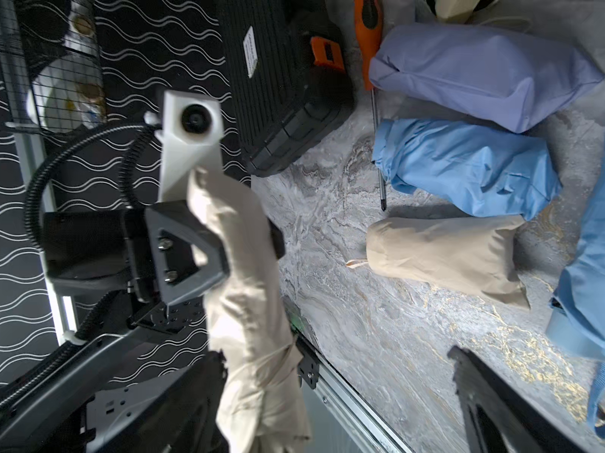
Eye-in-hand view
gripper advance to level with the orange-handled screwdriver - 0.305 m
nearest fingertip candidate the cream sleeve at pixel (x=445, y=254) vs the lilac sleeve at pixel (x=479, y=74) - the cream sleeve
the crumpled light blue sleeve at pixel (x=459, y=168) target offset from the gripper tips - 0.101 m to the right; 0.029 m up; 0.153 m forward
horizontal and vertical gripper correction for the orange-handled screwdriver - 0.029 m to the right; 0.150 m up
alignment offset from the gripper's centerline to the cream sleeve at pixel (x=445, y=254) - 0.097 m to the right; 0.044 m down
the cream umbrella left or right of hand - left
